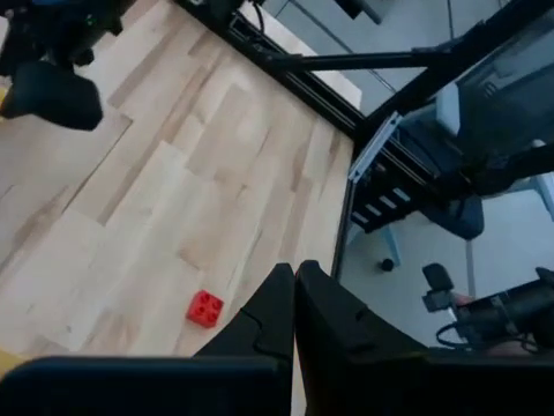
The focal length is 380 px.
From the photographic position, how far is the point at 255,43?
697mm

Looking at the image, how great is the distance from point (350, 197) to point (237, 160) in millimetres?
236

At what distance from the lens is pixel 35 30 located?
30.1 cm

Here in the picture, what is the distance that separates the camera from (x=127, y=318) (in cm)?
38.5

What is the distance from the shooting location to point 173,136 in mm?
521

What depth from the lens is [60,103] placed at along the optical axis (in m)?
0.28

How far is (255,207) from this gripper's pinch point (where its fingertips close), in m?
0.45

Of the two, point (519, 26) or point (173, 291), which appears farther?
point (519, 26)

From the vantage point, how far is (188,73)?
1.943 feet

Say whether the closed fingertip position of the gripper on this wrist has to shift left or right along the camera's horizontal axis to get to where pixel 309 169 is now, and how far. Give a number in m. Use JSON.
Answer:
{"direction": "right", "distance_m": 0.053}

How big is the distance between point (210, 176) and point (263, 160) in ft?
0.36

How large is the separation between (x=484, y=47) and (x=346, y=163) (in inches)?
11.13

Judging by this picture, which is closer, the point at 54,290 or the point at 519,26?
the point at 54,290

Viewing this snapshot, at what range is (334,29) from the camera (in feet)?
9.15

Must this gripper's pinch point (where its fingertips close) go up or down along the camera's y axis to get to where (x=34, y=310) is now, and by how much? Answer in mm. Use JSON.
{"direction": "down", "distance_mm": 77}

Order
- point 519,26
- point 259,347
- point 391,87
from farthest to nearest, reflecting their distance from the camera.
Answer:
point 391,87
point 519,26
point 259,347

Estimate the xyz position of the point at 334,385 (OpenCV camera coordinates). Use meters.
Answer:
(0.010, 0.032, 0.067)

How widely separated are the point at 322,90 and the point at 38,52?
0.55 m

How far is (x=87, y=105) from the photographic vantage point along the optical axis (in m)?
0.30

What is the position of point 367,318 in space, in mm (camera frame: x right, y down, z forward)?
(17, 21, 72)

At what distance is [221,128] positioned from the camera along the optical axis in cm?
58.2

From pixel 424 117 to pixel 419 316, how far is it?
1.13 metres

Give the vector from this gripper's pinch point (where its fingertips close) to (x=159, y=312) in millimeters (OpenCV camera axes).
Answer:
(-134, 96, 297)

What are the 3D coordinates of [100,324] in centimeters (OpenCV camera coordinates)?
(-17.9, 11.8, 36.8)

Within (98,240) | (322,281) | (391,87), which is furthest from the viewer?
(391,87)

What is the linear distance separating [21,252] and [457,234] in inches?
63.44

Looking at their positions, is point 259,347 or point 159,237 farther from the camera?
point 159,237
